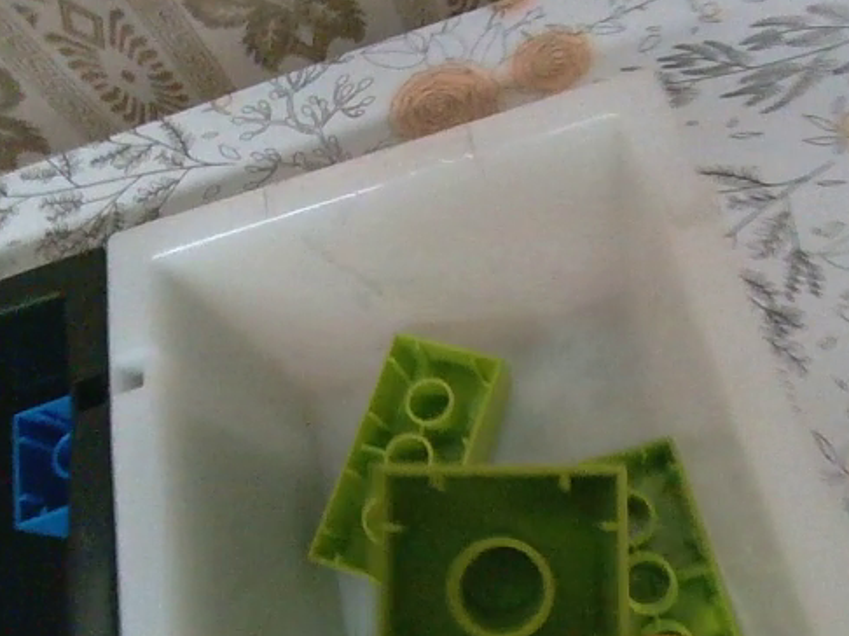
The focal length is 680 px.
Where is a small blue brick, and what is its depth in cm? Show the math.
Pixel: (44, 463)
Opposite edges: (41, 404), (41, 535)
Span in pixels = 535 - 404 = 131 px
Actual span ~ 3.4 cm
Depth = focal length * actual span / span in pixels = 680 * 3.4 / 131 = 17.6 cm
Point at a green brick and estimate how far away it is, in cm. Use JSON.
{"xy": [498, 587], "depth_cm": 9.3}
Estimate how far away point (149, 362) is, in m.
0.135
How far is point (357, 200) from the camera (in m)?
0.139
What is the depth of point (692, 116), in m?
0.222
